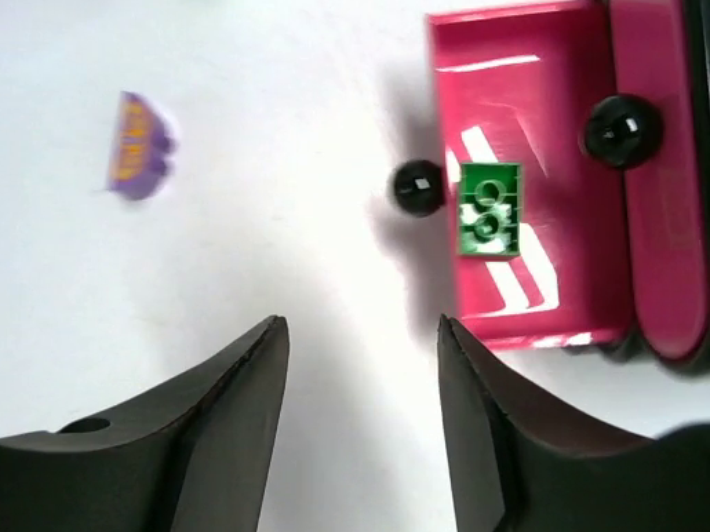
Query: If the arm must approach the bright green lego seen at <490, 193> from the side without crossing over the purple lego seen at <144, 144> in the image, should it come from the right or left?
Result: right
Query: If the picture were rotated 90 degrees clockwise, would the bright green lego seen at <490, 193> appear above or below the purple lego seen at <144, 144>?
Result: below
